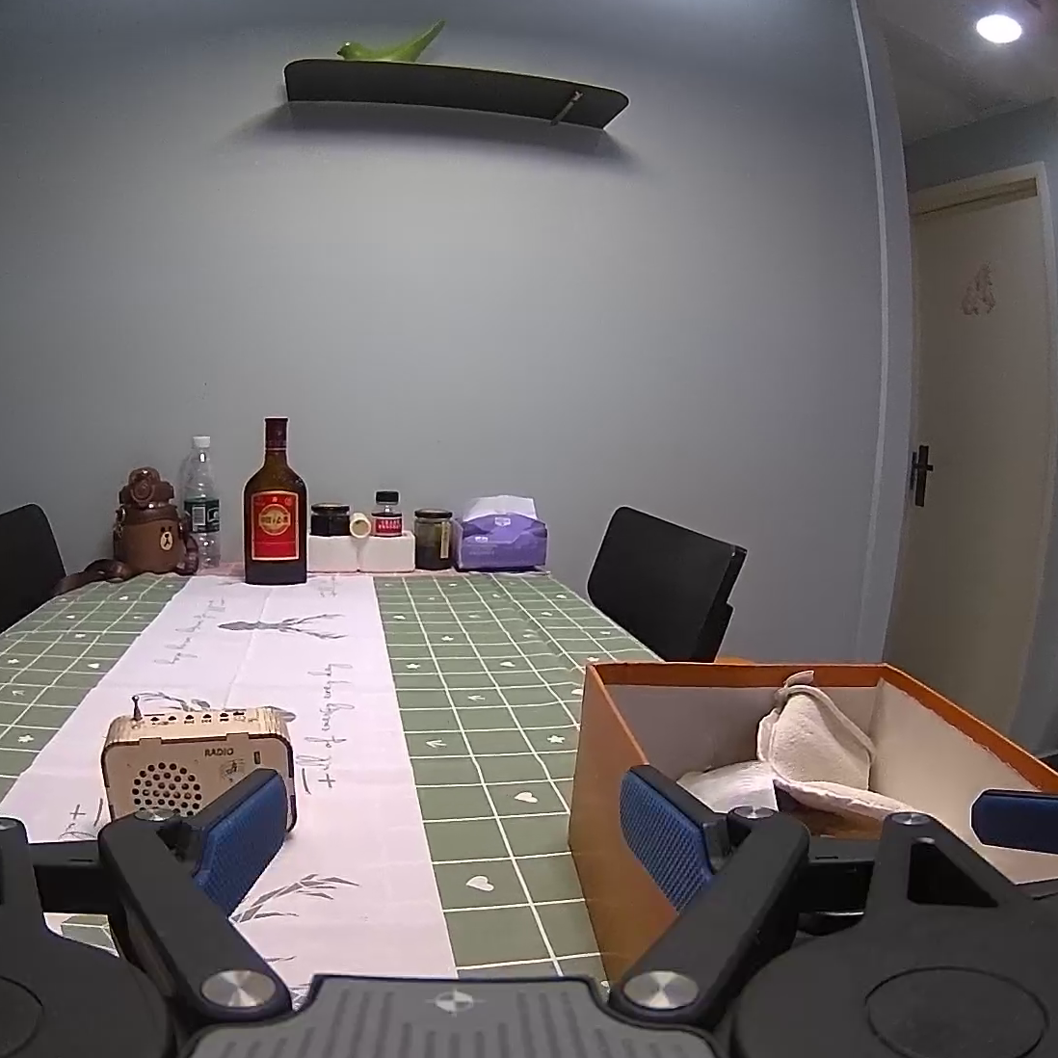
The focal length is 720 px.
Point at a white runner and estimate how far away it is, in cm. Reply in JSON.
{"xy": [277, 659], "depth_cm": 73.9}
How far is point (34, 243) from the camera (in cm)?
101.9
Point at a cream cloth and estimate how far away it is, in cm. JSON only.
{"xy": [821, 751], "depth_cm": 38.5}
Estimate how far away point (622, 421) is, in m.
1.27
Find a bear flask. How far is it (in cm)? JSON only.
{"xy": [148, 534], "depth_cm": 108.9}
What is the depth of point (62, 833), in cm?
39.2
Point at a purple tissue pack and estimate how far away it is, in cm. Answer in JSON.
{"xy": [503, 539], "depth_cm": 119.1}
